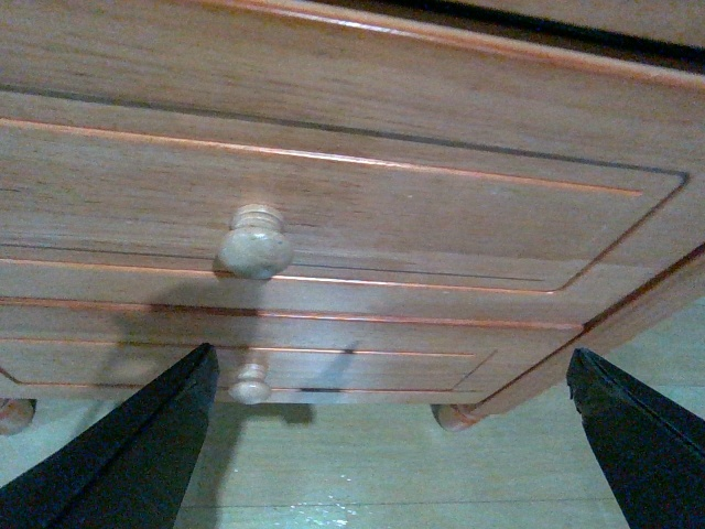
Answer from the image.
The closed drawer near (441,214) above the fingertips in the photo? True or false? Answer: True.
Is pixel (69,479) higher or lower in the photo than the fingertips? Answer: In the photo, pixel (69,479) appears lower than the fingertips.
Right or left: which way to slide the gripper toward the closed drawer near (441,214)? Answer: It's right for the closed drawer near (441,214).
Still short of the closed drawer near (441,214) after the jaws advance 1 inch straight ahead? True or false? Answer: True
